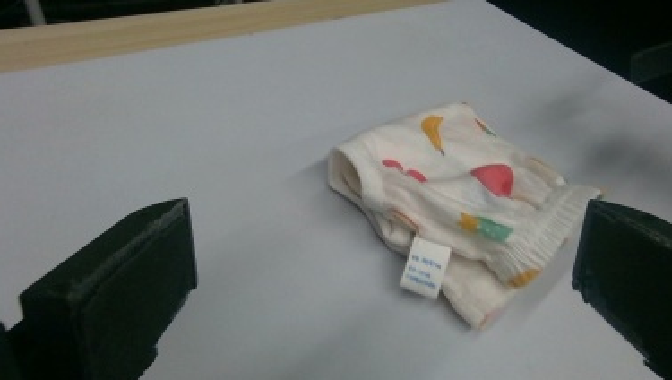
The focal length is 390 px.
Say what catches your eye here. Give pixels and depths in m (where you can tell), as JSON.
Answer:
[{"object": "white label", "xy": [425, 266], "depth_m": 0.199}, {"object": "gathered band", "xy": [543, 232]}, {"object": "cloth", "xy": [457, 190], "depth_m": 0.229}]

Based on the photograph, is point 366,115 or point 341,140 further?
point 366,115

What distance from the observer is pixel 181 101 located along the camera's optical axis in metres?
0.274

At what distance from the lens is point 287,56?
34.3cm

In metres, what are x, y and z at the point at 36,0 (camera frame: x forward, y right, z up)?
(1.343, -1.014, 0.642)

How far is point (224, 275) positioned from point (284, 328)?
4.0 cm

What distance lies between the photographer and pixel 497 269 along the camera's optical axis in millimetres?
204

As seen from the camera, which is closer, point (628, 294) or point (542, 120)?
point (628, 294)

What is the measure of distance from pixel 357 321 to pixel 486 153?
0.544ft

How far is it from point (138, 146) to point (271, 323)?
0.138m

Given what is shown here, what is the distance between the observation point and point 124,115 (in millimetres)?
253

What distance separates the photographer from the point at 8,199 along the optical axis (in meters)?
0.198

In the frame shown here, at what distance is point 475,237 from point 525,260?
0.027 metres

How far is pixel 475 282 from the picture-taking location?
0.667 feet

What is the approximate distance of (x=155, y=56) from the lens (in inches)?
11.95

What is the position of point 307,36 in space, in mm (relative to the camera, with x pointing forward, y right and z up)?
(376, -27, 148)

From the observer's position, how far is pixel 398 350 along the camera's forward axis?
0.597 ft

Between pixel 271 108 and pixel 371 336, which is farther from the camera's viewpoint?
pixel 271 108
